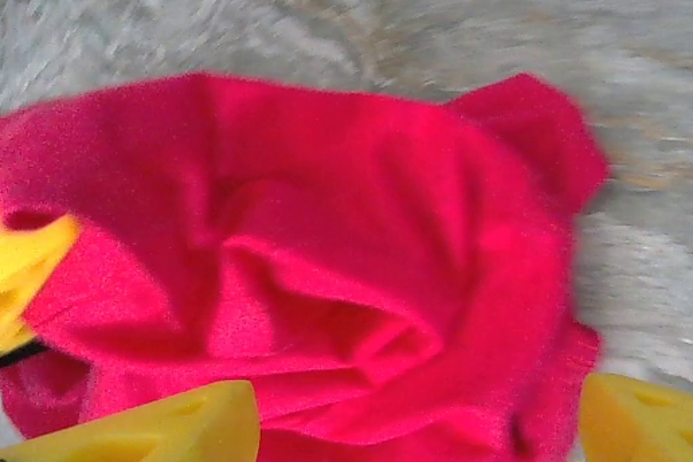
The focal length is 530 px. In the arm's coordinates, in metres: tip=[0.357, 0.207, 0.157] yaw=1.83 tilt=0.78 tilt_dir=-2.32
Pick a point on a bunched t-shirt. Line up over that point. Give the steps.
Bunched t-shirt: pixel (344, 285)
Going straight down, the gripper lands at: (548, 358)
Error right in the image ≈ -0.054 m
Error up in the image ≈ 0.025 m
Image right, in the arm's axes = (cos(yaw), sin(yaw)) = (cos(1.83), sin(1.83)) = (-0.256, 0.967)
Image up, in the arm's axes = (-sin(yaw), cos(yaw)) = (-0.967, -0.256)
Move = error right * image right + error up * image up = -0.054 * (-0.256, 0.967) + 0.025 * (-0.967, -0.256) = (-0.010, -0.059) m
Goal = tip + move = (0.357, 0.207) + (-0.010, -0.059) = (0.347, 0.148) m
Length of the move = sqrt((-0.010)^2 + (-0.059)^2) = 0.060 m
Lined up before the move (within 0.02 m)? 0.060 >= 0.02, so no
